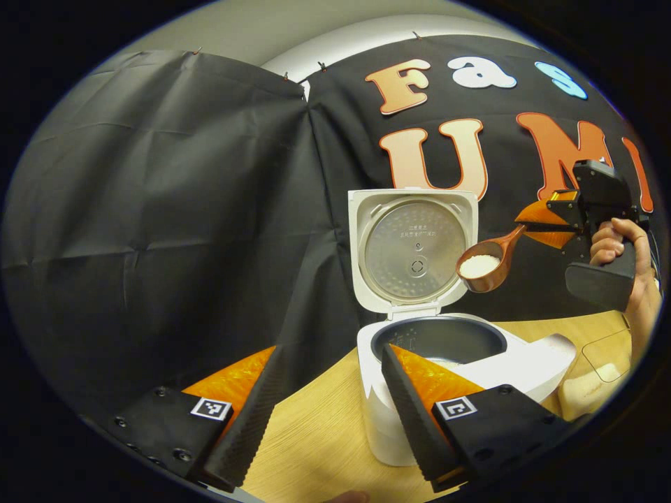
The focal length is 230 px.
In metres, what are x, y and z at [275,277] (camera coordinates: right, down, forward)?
(-0.185, 0.091, 0.664)

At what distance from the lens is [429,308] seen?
1.265 ft

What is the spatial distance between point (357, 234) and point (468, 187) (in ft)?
1.206

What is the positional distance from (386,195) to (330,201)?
1.581 ft

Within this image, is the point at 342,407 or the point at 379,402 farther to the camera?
the point at 342,407

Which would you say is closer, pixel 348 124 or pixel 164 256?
pixel 164 256

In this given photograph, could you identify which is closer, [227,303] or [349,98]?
[227,303]

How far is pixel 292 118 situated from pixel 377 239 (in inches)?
30.86

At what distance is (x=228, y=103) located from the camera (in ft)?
1.876

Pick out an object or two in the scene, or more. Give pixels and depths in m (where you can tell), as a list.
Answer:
- wooden table (311, 447)
- open pot (440, 340): 0.358 m
- wooden spoon (486, 262)
- cooker (531, 360)

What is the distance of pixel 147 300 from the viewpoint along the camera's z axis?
38.6 centimetres

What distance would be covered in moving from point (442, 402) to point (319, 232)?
2.401 feet

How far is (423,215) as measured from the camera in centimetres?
34.9

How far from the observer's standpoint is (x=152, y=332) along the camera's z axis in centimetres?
38.3

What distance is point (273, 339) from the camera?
0.629 m

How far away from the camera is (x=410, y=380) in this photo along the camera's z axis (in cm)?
9.5

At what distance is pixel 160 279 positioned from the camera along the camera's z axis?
0.416 metres

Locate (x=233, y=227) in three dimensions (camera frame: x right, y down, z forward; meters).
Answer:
(-0.284, -0.077, 0.573)
